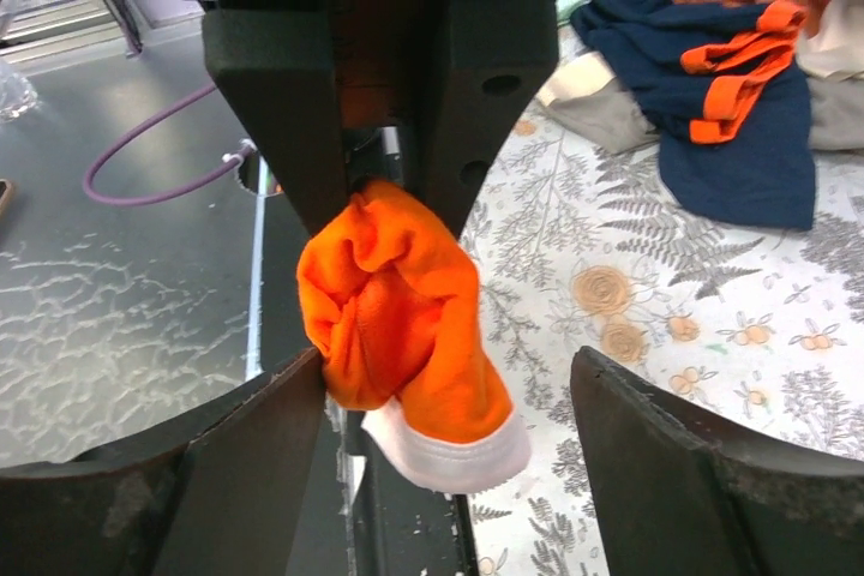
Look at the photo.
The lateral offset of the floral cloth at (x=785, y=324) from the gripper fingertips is 21 cm right.
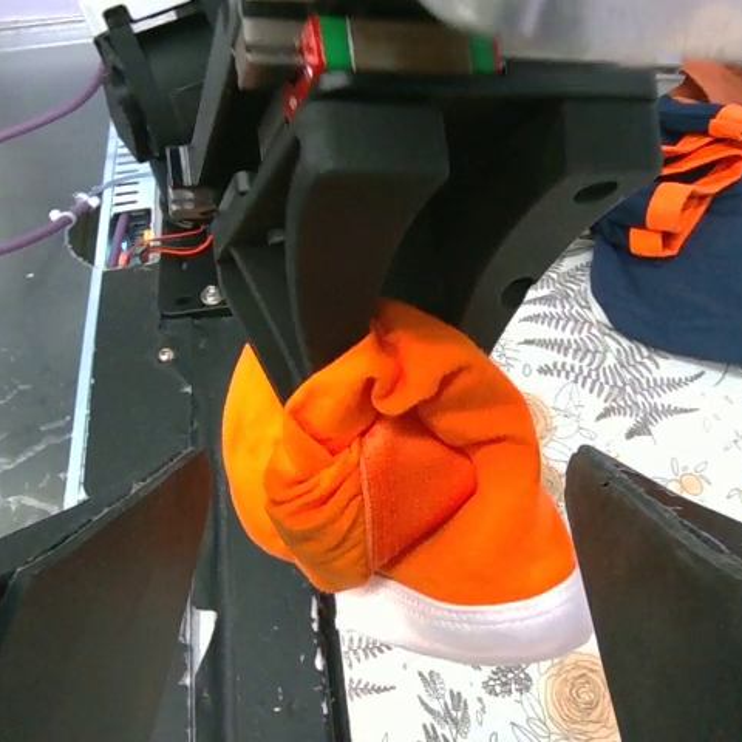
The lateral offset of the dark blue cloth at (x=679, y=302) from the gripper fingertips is 18 cm right.
